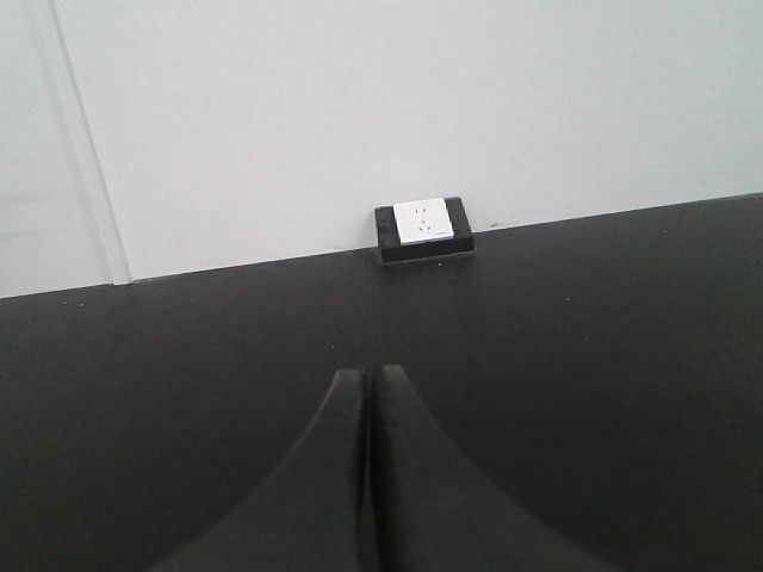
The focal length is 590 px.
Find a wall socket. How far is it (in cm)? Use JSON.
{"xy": [422, 221], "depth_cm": 94.0}
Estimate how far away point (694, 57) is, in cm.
93.4
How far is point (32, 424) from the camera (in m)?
0.585
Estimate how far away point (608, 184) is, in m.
1.001
